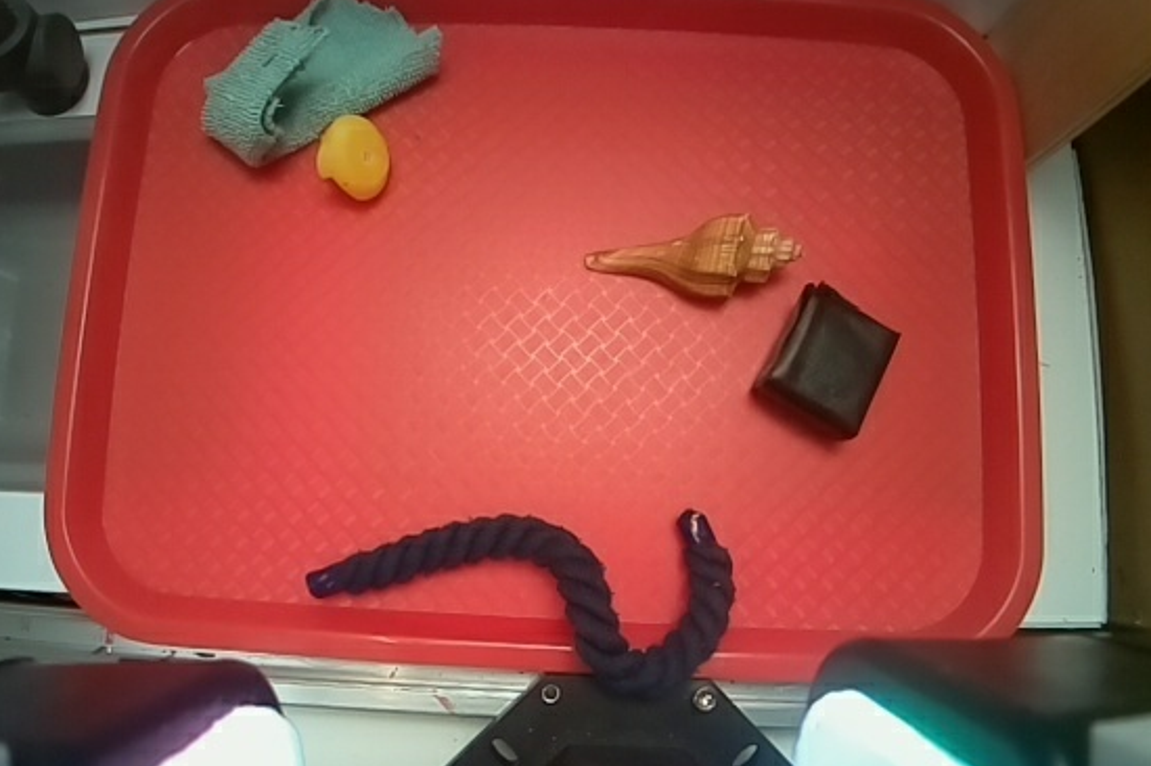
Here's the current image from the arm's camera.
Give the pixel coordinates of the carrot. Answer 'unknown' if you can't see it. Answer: unknown
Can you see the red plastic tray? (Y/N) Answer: Y
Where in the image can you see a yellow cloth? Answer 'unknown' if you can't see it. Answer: unknown
